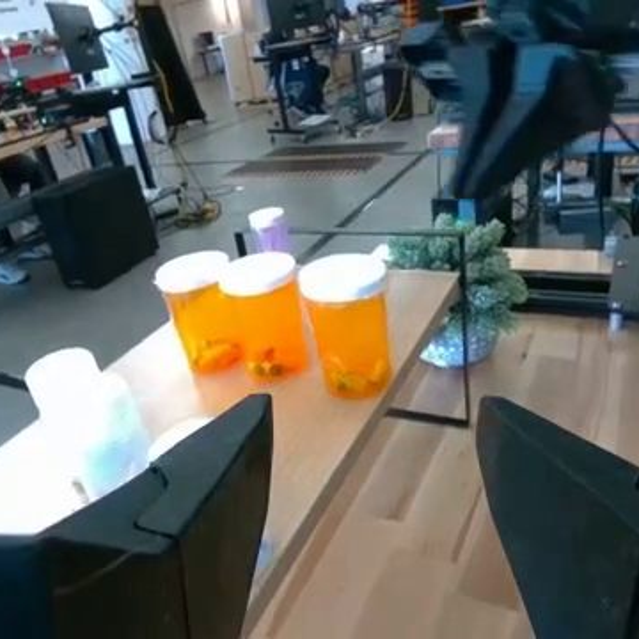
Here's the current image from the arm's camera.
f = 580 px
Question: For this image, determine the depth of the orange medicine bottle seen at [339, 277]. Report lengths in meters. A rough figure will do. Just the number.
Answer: 0.30

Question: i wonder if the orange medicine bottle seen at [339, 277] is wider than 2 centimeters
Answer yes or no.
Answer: Yes.

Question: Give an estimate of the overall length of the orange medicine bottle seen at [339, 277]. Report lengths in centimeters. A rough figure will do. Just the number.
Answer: 8

